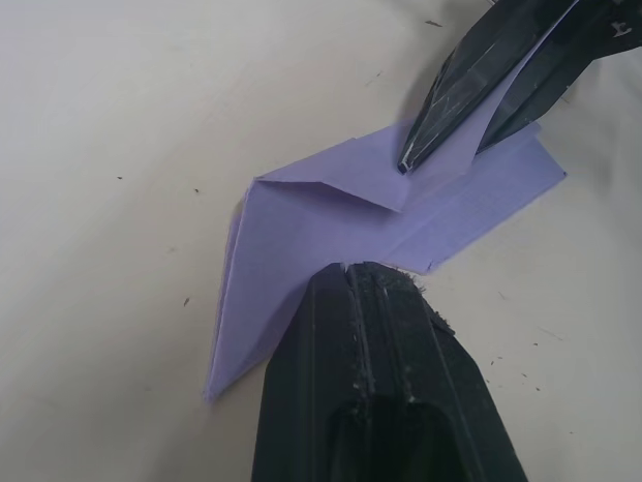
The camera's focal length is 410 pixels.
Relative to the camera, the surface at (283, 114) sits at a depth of 11.5cm.
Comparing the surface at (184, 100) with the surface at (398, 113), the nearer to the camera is the surface at (184, 100).
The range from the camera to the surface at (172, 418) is 7.7cm.
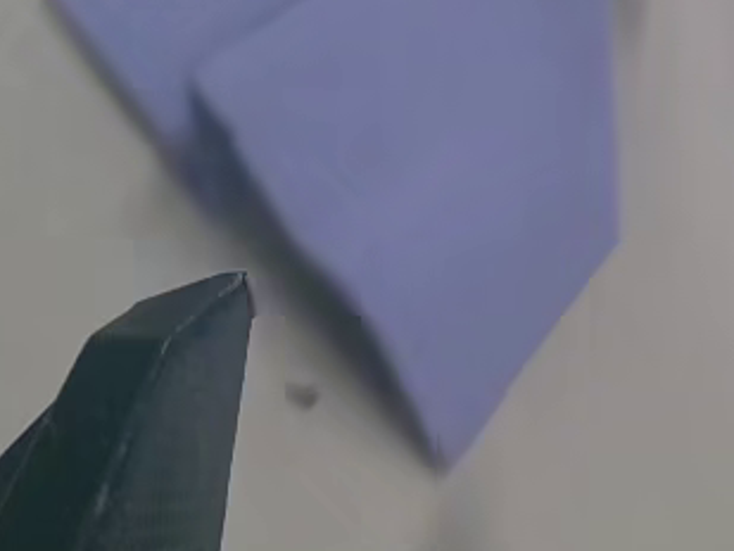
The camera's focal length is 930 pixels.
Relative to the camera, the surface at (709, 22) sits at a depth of 27.0cm.
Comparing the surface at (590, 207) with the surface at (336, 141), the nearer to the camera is the surface at (336, 141).
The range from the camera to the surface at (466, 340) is 16.2cm.
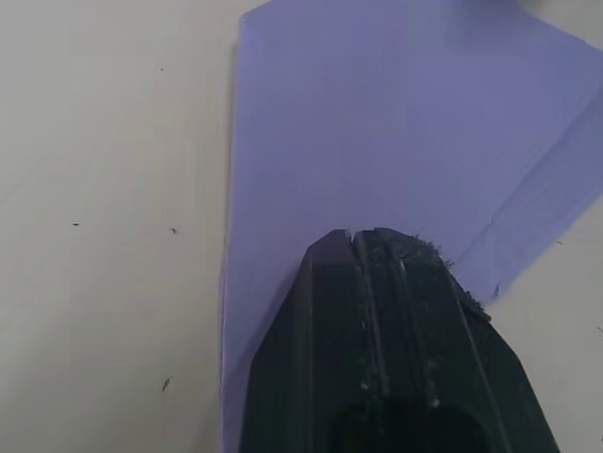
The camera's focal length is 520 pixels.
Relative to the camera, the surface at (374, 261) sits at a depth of 7.3cm.
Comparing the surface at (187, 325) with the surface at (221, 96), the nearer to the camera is the surface at (187, 325).
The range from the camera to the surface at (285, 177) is 10.3cm.
